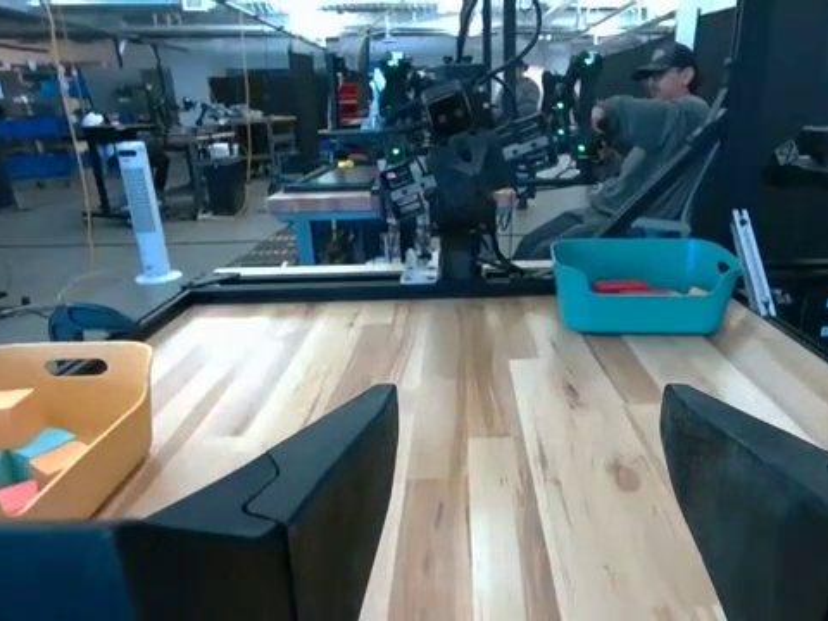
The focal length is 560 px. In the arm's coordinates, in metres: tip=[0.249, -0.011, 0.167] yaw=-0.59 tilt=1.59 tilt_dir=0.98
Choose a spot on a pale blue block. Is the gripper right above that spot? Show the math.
Pale blue block: pixel (54, 437)
Where the gripper would land: below the image
Error right in the image: about -0.310 m
Error up in the image: about 0.234 m
Image right, in the arm's axes = (cos(yaw), sin(yaw)) = (cos(-0.59), sin(-0.59)) = (0.831, -0.556)
Image up, in the arm's axes = (-sin(yaw), cos(yaw)) = (0.556, 0.831)
Move = error right * image right + error up * image up = -0.310 * (0.831, -0.556) + 0.234 * (0.556, 0.831) = (-0.128, 0.367) m
New position = tip + move = (0.249, -0.011) + (-0.128, 0.367) = (0.121, 0.356) m
Distance to move = sqrt((-0.128)^2 + 0.367^2) = 0.389 m
Lined up (within 0.02 m)? 0.389 >= 0.02, so no
